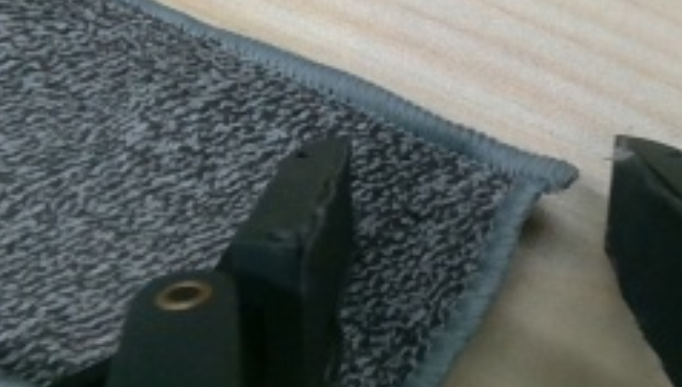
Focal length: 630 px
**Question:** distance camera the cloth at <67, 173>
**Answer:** Close to 0.112 m.

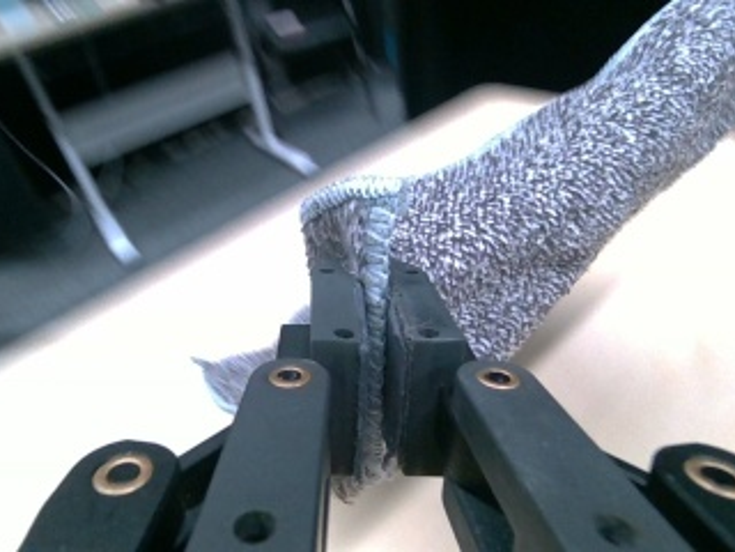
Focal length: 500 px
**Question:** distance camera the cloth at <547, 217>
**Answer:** Close to 0.142 m.

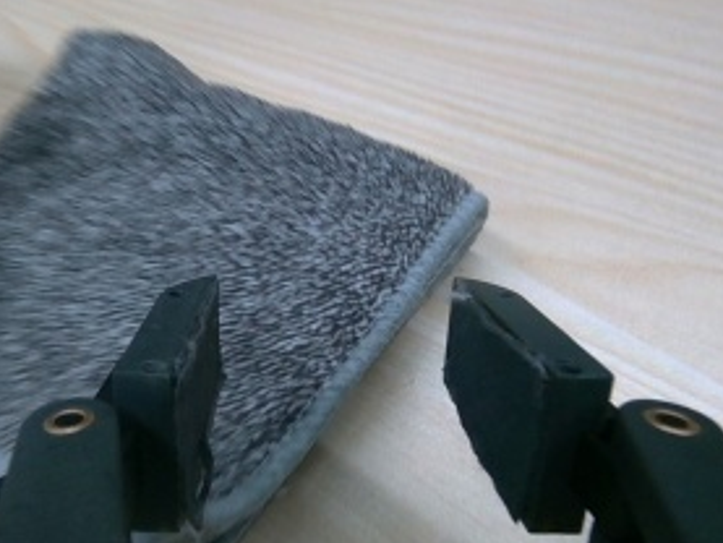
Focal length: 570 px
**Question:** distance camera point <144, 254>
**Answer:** Close to 0.156 m.

